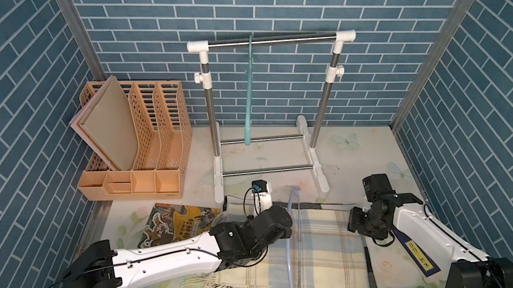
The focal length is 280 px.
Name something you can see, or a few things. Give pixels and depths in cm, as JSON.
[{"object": "white and steel clothes rack", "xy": [236, 155], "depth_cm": 113.9}, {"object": "teal green clothes hanger", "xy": [247, 135], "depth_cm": 74.3}]
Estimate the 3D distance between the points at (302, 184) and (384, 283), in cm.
39.4
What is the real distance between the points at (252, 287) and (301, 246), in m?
0.19
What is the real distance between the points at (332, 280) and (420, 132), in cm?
68.9
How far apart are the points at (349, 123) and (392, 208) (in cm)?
71.4
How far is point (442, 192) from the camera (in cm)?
98.3
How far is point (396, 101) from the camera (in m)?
1.18
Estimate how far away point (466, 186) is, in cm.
86.4
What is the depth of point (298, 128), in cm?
121.3
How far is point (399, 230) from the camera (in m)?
0.61
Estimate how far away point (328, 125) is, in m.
1.28
